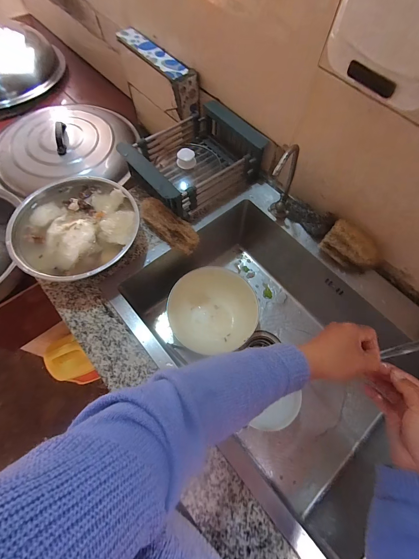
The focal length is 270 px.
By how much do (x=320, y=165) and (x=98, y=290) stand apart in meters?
0.482

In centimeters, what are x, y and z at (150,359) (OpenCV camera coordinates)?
(-10.0, 13.6, 45.6)

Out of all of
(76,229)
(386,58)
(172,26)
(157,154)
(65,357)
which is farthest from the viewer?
(172,26)

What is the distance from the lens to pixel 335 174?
49.0cm

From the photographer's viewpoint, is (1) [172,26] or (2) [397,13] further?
(1) [172,26]

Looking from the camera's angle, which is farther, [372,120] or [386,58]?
[372,120]

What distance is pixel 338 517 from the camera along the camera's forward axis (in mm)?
452

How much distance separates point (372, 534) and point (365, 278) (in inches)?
15.43

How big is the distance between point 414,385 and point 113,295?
1.526ft

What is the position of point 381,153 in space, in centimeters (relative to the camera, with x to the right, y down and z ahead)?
(26.4, -19.3, 41.0)

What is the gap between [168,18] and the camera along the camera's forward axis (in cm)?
102.0

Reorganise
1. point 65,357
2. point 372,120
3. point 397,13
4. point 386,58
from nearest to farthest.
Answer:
point 397,13 → point 386,58 → point 372,120 → point 65,357

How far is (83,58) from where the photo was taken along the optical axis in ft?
3.207

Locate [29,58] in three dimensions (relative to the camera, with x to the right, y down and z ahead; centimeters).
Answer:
(-67.3, -82.5, 99.8)

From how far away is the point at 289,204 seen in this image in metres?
0.570

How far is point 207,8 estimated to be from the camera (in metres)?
1.045

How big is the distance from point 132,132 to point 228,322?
643 millimetres

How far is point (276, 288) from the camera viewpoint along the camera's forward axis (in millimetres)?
704

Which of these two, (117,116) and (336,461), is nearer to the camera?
(336,461)

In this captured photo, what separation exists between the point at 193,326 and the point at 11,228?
412mm

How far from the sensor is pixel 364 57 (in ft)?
1.012

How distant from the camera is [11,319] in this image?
75.6 cm

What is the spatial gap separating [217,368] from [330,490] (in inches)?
18.21
